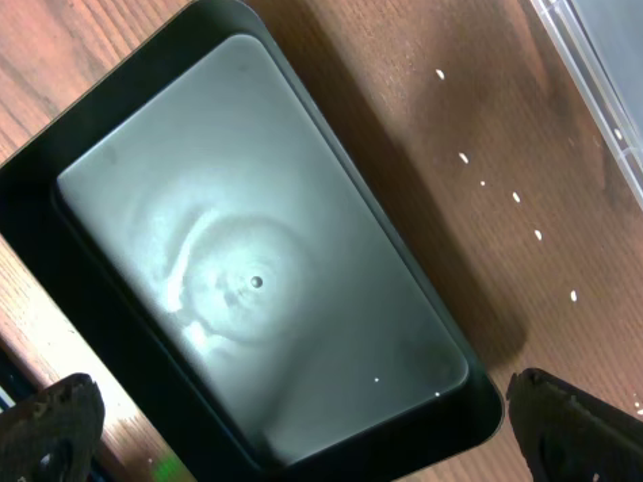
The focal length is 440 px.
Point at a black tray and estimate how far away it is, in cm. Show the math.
Position in the image: (191, 220)
Endpoints: (109, 368), (373, 199)
Size in pixels = sqrt((373 - 109)^2 + (368 - 199)^2) = 313 px
Actual size ≈ 18.6 cm
Distance = focal length * actual size / size in pixels = 440 * 18.6 / 313 = 26.1 cm
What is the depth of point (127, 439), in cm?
32.5
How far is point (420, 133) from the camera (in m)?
0.242
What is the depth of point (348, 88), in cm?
24.1
